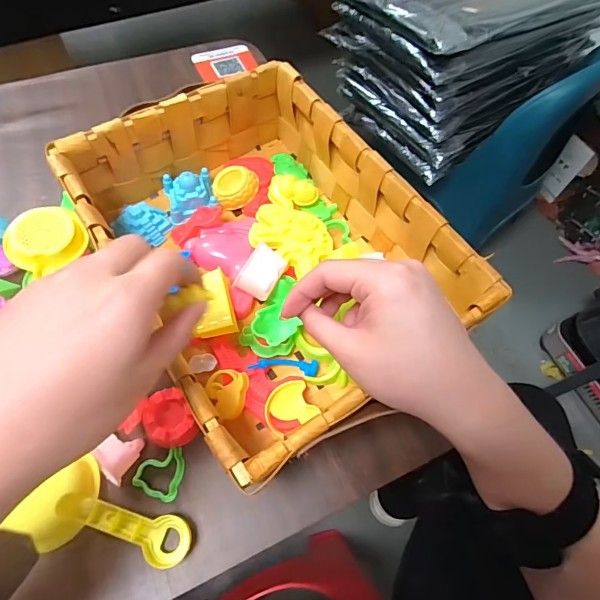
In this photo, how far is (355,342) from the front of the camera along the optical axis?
0.787 ft

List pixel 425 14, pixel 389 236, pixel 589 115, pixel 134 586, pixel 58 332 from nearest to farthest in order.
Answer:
pixel 58 332, pixel 134 586, pixel 389 236, pixel 425 14, pixel 589 115

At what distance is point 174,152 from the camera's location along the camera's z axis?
1.345ft

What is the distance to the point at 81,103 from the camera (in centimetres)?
50.6

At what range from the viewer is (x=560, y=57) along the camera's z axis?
854 mm

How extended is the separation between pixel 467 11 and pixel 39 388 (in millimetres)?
864

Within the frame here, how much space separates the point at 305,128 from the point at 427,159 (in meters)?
0.510

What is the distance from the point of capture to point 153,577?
0.283m

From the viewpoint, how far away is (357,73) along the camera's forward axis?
0.897 m

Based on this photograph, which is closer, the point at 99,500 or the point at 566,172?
the point at 99,500

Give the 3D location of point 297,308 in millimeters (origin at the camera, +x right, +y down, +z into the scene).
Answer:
(-1, 5, 269)

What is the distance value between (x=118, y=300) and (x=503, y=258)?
141.6 centimetres

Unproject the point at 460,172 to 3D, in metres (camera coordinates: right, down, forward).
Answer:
(0.352, -0.279, 0.886)

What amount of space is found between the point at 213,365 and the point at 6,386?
19.8 cm

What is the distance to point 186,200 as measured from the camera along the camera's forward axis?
41.0 centimetres

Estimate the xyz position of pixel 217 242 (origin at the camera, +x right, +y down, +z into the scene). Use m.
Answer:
(-0.081, -0.056, 0.397)

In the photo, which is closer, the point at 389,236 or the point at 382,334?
the point at 382,334

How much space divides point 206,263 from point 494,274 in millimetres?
256

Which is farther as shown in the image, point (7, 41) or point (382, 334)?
point (7, 41)

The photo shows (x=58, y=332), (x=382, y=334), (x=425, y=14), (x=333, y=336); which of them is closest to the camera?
(x=58, y=332)

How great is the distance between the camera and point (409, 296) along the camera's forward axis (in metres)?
0.223

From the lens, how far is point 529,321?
133.2 cm

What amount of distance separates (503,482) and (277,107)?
1.325 feet
